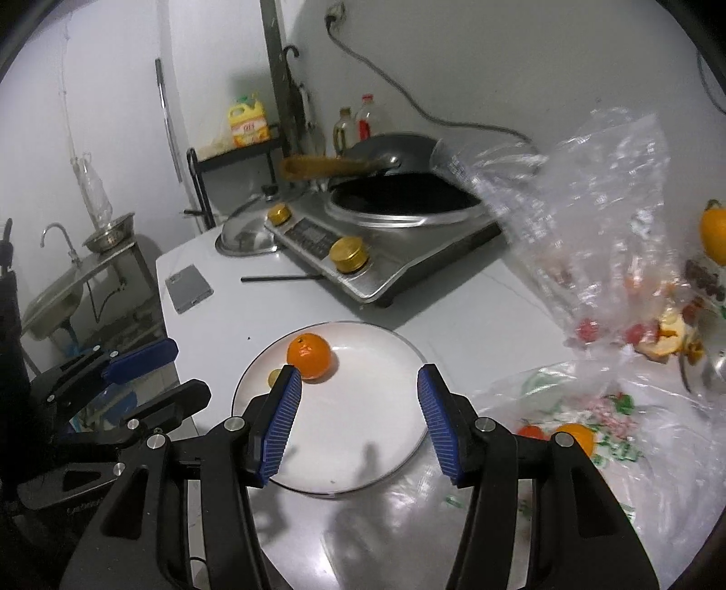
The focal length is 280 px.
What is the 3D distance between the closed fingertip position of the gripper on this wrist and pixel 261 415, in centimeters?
5.8

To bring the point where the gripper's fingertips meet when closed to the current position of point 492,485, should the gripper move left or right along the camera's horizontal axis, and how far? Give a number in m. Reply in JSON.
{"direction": "right", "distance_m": 0.031}

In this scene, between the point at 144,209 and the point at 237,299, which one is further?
the point at 144,209

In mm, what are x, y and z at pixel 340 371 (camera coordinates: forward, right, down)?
(268, -18, 73)

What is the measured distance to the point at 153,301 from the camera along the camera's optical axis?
1.32m

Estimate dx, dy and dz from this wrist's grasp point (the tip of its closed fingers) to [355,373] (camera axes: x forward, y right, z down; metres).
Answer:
(0.136, -0.004, 0.037)

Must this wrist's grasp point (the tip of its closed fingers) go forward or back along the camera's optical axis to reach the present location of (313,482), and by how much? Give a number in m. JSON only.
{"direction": "forward", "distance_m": 0.045}

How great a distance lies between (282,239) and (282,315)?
12.7 cm

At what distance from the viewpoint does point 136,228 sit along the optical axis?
3.569 feet

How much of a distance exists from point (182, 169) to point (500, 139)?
4.437 ft

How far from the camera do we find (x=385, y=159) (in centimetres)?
42.6

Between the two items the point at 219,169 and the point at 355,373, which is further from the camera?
the point at 219,169

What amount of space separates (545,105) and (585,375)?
512mm

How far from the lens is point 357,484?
0.527ft

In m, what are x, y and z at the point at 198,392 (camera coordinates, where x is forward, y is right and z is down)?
(0.123, -0.084, 0.050)

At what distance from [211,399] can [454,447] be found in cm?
27.9

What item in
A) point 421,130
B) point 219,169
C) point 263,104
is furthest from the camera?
point 219,169

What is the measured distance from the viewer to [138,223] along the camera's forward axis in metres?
1.08

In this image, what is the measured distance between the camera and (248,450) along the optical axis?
0.07 metres

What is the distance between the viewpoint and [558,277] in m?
0.28

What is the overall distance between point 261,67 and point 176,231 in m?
0.92

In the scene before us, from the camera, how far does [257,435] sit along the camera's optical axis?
70 millimetres

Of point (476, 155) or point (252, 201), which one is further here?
point (252, 201)

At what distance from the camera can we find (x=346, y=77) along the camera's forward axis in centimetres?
68.5

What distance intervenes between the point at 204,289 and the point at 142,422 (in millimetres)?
387

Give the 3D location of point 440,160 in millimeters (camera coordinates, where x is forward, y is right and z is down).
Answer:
(389, 128, -215)

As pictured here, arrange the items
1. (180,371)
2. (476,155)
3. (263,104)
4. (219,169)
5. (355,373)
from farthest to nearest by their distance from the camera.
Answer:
(219,169)
(263,104)
(476,155)
(180,371)
(355,373)
